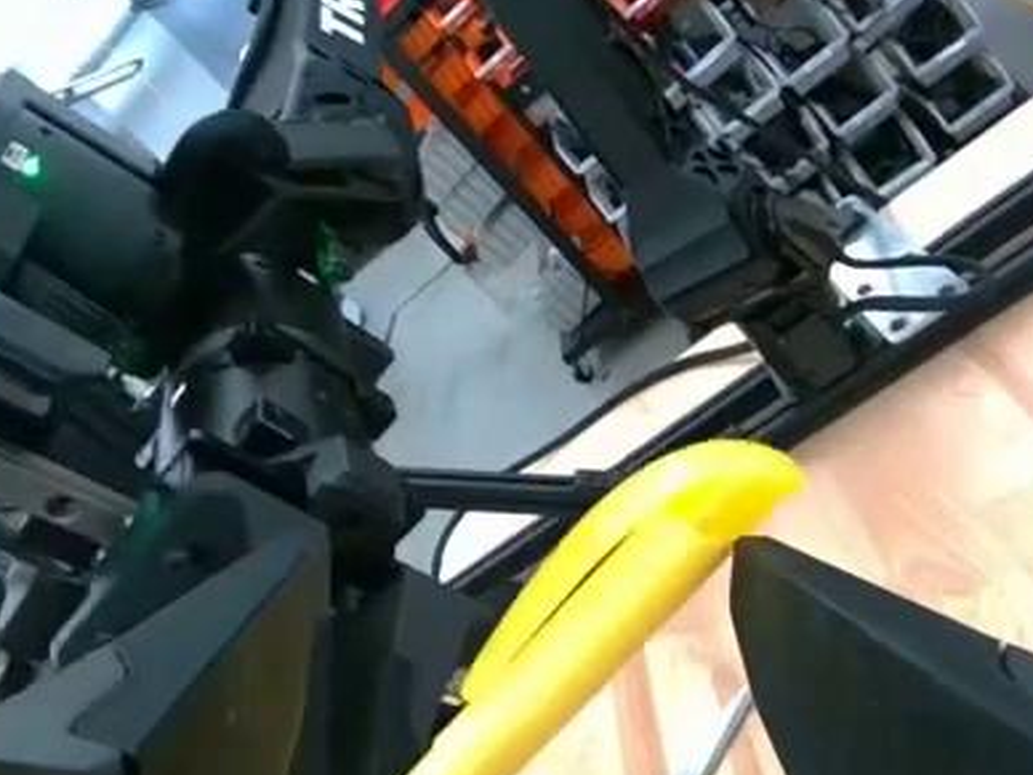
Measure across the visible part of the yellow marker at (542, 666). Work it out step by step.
Real size ≈ 1.6 cm
Edges: (499, 624), (582, 706)
Size in the image = √((582 − 499)² + (706 − 624)²) = 117 px
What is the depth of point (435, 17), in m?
2.118
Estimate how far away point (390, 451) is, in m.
3.475
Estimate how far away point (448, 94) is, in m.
2.263
